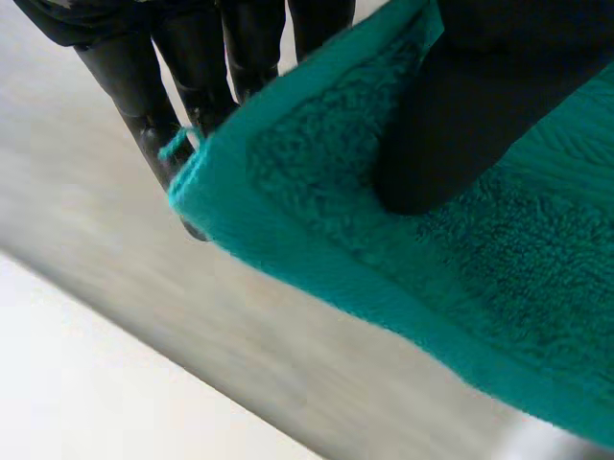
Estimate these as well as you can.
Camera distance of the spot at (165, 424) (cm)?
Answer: 55.2 centimetres
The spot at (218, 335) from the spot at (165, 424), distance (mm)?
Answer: 145 millimetres
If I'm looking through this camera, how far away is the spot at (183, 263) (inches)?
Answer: 23.2 inches
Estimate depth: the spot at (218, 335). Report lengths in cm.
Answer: 58.6 centimetres
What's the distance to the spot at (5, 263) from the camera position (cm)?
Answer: 61.2 centimetres
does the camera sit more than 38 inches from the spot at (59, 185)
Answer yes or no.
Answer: No
